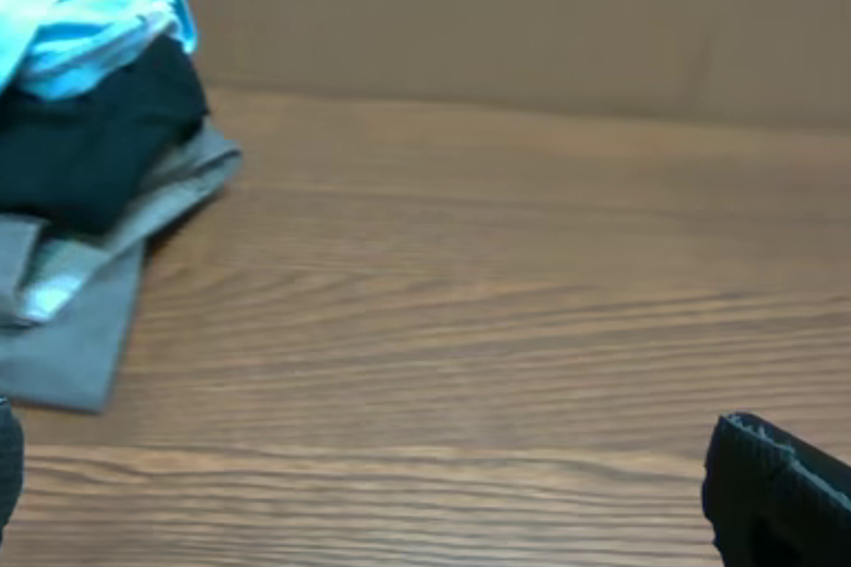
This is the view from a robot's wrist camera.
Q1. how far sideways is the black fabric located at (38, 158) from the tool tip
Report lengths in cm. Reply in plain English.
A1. The side-to-side move that centers the gripper on the black fabric located at (38, 158) is 14.2 cm left.

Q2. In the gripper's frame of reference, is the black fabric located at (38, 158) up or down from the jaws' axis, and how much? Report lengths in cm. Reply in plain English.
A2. For the arm to point straight at the black fabric located at (38, 158), its up/down shift in gripper coordinates is 5.4 cm down.

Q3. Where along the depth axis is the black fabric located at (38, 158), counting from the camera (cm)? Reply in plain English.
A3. The range from the camera to the black fabric located at (38, 158) is 31.0 cm.

